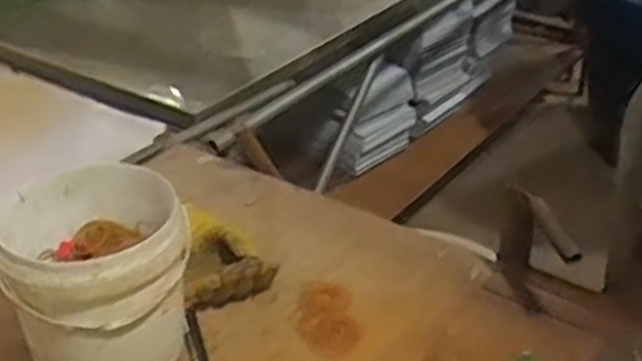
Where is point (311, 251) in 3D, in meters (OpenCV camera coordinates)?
(-0.011, 0.085, 1.015)

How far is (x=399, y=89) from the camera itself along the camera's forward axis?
2.017 metres

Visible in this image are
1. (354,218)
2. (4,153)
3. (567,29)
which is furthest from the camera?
(567,29)

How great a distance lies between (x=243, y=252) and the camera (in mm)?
936

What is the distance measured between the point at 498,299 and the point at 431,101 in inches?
48.26

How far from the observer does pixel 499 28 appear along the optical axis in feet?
7.871

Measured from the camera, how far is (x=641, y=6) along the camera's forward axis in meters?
2.301

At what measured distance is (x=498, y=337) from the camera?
885 mm

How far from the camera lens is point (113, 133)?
3.974 feet

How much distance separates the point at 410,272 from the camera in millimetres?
953

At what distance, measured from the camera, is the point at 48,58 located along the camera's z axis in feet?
4.776

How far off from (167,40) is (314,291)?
76.2cm

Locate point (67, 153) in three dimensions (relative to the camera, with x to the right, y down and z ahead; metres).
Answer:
(-0.343, -0.036, 1.167)

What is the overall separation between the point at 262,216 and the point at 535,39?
1.710 meters

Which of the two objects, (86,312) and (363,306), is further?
(363,306)

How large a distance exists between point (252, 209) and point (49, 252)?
28.4cm

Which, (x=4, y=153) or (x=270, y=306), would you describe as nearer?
(x=270, y=306)

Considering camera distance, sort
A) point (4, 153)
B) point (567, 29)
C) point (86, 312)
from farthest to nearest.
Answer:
1. point (567, 29)
2. point (4, 153)
3. point (86, 312)

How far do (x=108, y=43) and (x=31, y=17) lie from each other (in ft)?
0.479

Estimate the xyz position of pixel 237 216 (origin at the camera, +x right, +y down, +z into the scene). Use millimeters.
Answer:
(-107, 45, 1091)

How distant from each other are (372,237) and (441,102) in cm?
117.2

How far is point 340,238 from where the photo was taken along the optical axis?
1.020 metres

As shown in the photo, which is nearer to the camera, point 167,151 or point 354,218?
point 354,218
